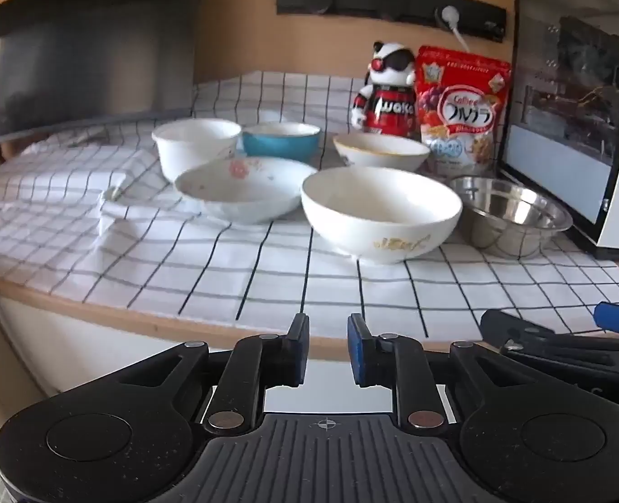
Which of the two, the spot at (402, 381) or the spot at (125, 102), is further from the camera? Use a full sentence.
Measured from the camera, the farther of the spot at (402, 381) and the spot at (125, 102) is the spot at (125, 102).
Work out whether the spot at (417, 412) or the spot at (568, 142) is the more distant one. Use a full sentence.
Ranking the spot at (417, 412) and the spot at (568, 142) by depth, the farther comes out as the spot at (568, 142).
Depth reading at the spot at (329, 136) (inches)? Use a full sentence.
The spot at (329, 136) lies at roughly 25.8 inches from the camera.
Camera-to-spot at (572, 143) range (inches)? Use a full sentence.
The camera depth at the spot at (572, 143) is 14.8 inches.
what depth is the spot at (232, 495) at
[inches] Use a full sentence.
The estimated depth of the spot at (232, 495) from the camera is 1.7 inches.
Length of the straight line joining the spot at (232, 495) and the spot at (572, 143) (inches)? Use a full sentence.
The straight-line distance between the spot at (232, 495) and the spot at (572, 143) is 22.1 inches.
